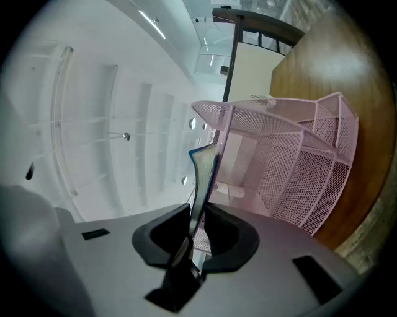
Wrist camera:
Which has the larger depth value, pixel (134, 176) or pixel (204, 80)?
pixel (134, 176)

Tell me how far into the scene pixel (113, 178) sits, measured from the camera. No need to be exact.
about 214 centimetres

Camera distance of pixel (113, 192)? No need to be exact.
about 221 centimetres

